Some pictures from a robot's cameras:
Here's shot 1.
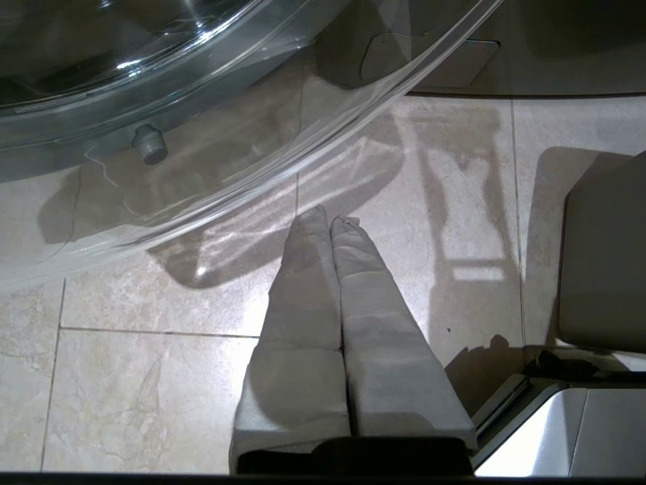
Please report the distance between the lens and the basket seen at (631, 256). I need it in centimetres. 52.4 centimetres
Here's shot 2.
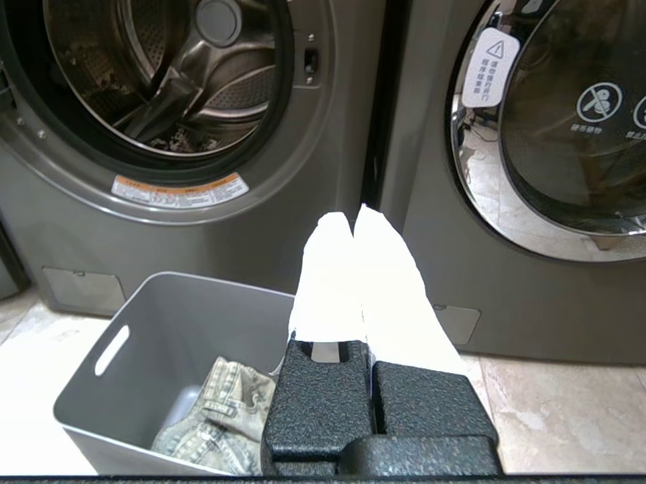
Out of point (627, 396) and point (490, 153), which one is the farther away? point (627, 396)
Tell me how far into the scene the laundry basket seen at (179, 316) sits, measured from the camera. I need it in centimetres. 71.2 centimetres
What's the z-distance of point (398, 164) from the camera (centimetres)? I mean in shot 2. 70.0 centimetres
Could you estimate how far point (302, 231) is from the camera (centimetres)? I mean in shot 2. 78.9 centimetres
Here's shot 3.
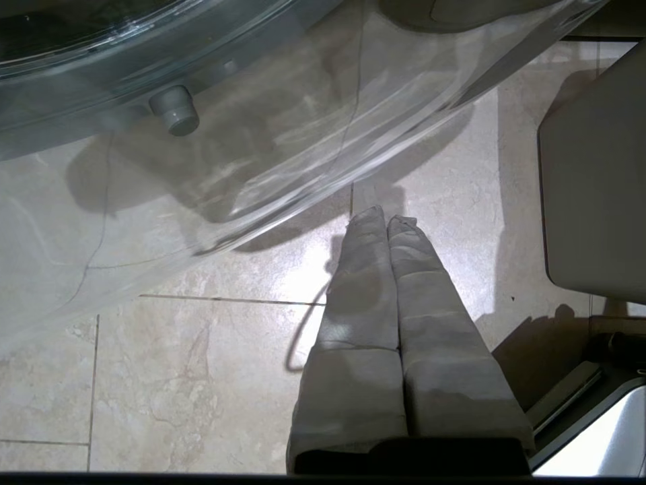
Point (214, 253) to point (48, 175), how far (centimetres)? 25.4 centimetres
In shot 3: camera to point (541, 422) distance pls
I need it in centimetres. 37.7 centimetres
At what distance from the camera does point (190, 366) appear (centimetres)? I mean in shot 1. 61.6 centimetres
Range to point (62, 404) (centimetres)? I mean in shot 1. 59.3 centimetres
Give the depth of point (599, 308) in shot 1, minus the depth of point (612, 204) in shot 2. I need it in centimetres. -12.6 centimetres
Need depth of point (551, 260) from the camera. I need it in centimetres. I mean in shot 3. 56.2 centimetres
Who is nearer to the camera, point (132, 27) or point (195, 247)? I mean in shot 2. point (195, 247)
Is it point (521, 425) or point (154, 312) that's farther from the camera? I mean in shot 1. point (154, 312)
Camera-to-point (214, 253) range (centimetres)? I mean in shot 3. 61.4 centimetres
